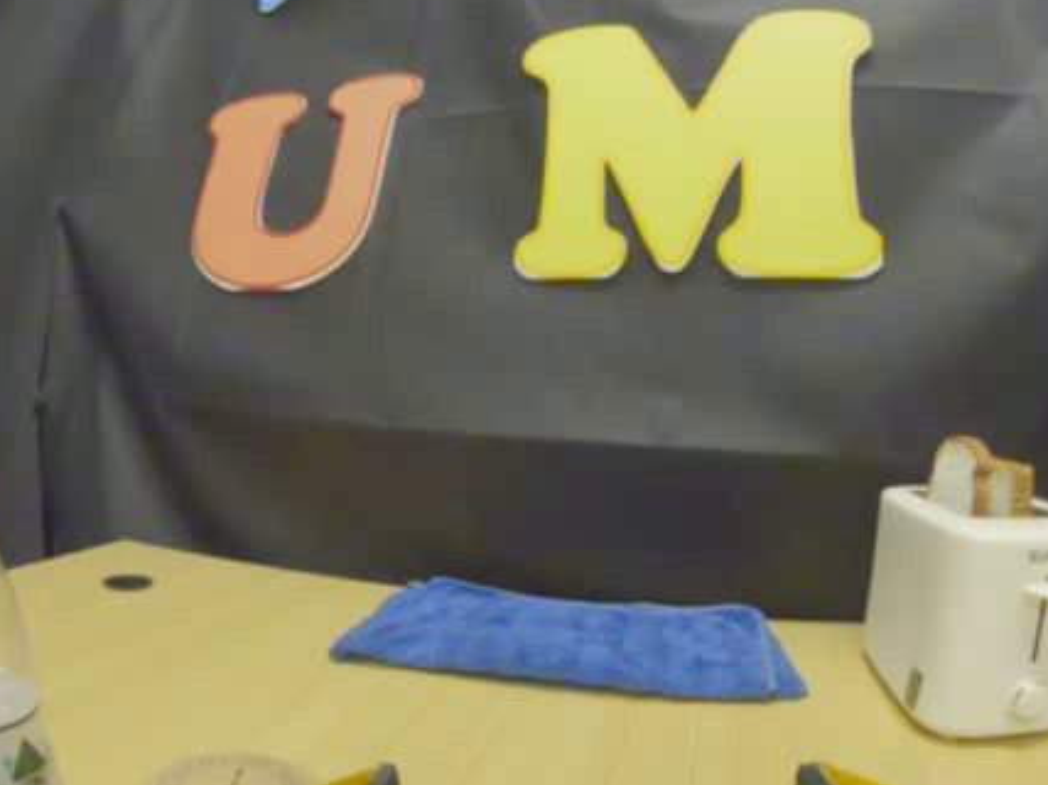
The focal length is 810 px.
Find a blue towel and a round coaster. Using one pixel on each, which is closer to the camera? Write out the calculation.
Blue towel: at (695, 653), depth ≈ 62.5 cm
Round coaster: at (227, 783), depth ≈ 38.0 cm
Comparison: 38.0 < 62.5
Closer to the camera: round coaster
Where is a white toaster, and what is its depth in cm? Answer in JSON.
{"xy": [990, 580], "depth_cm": 46.1}
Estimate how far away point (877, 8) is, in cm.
64.7
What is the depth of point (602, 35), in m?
0.759
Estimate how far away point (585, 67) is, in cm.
77.0
